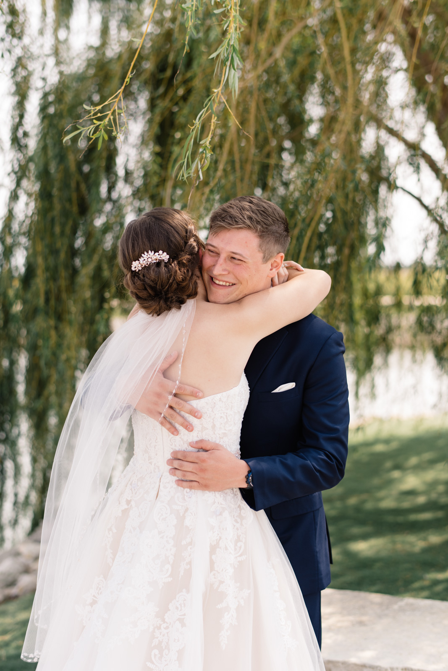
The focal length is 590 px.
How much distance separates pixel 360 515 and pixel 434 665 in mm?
2421

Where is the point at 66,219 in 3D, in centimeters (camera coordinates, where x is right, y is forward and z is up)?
(-82, 309, 61)

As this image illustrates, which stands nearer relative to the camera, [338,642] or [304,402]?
[304,402]

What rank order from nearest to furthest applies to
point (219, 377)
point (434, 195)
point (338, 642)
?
point (219, 377) < point (338, 642) < point (434, 195)

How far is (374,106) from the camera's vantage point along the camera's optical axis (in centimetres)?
278

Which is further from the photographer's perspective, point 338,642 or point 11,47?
point 11,47

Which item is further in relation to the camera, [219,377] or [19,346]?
[19,346]

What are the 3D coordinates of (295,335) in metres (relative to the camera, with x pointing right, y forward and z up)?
(0.21, 1.72, 0.00)

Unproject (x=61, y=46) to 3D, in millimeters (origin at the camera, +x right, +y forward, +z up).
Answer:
(-869, 3176, 1550)

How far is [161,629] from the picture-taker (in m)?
1.41

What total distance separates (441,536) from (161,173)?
9.59 feet

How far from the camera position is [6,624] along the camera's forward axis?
3.19 m

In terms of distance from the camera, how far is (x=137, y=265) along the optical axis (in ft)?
4.97

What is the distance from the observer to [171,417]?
5.03 feet

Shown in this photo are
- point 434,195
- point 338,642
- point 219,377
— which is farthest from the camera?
point 434,195

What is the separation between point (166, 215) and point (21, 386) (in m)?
2.15

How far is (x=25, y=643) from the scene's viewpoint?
171cm

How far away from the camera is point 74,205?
310 cm

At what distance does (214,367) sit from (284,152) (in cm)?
186

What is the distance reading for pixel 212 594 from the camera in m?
1.47

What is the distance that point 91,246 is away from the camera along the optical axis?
303 centimetres

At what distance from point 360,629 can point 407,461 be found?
3481 millimetres

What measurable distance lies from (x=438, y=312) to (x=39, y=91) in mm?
2339
